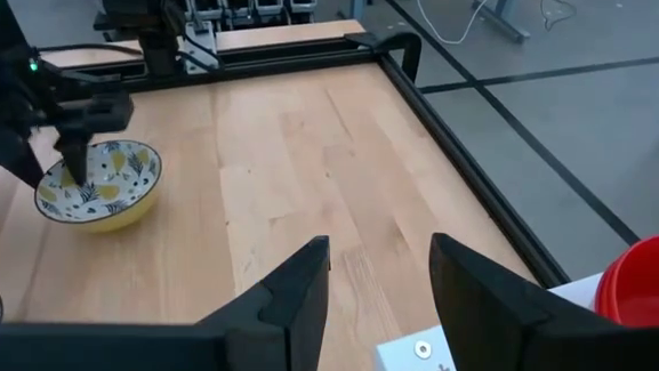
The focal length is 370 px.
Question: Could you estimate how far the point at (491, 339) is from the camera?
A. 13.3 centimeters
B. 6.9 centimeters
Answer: B. 6.9 centimeters

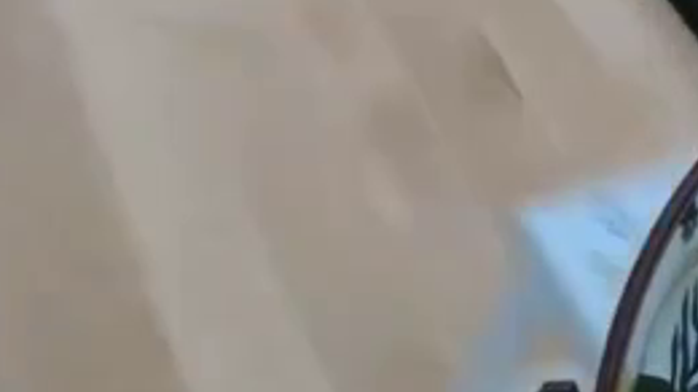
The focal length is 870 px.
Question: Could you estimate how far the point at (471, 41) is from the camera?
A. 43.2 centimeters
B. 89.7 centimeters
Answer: A. 43.2 centimeters

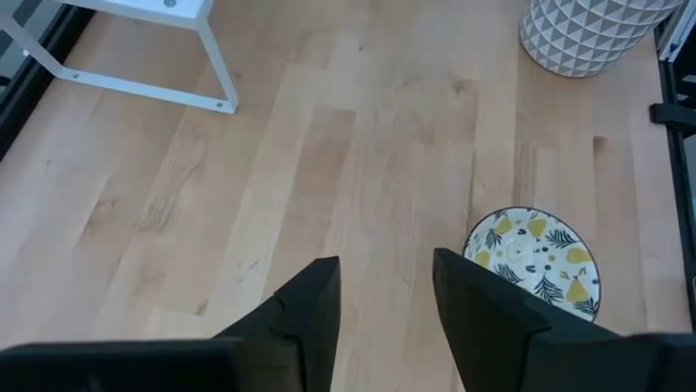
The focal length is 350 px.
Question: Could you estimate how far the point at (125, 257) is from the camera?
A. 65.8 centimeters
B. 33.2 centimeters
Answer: B. 33.2 centimeters

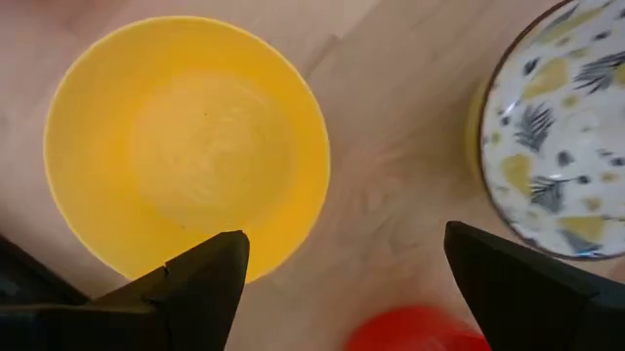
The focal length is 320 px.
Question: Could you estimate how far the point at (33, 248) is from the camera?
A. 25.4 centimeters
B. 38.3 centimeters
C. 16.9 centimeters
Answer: C. 16.9 centimeters

